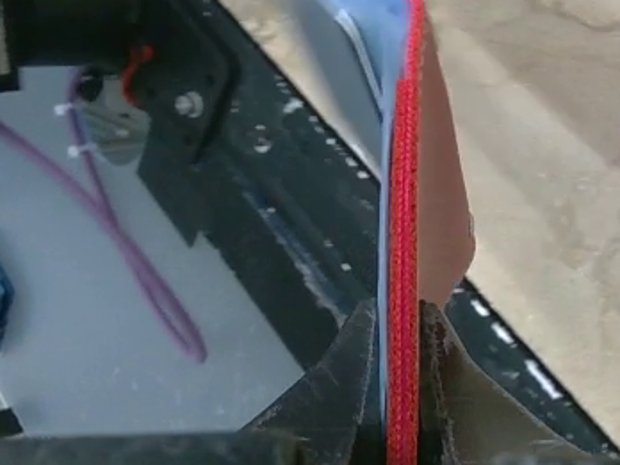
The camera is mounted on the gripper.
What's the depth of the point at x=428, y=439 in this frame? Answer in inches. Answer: 3.1 inches
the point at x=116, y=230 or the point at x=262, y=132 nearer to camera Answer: The point at x=262, y=132
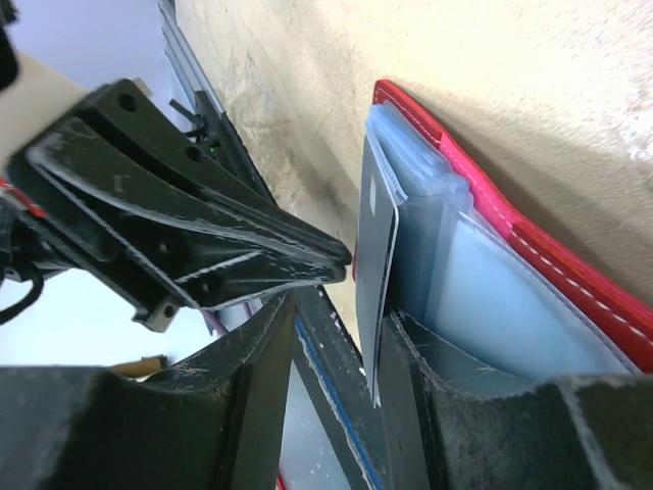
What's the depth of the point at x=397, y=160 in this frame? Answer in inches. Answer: 5.0 inches
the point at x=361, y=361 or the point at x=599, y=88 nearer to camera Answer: The point at x=599, y=88
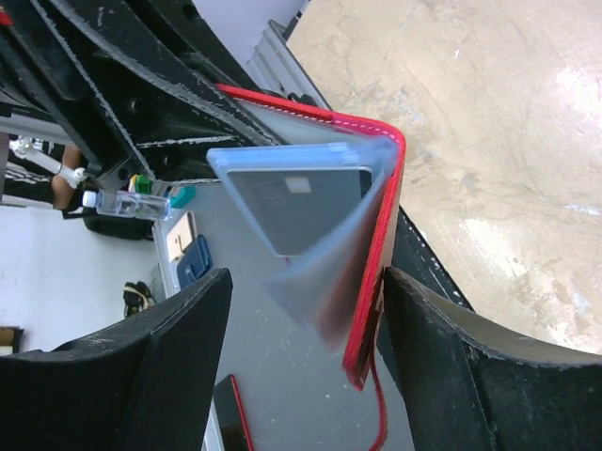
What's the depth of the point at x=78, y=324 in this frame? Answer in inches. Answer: 88.3 inches
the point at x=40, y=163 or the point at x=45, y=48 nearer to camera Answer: The point at x=45, y=48
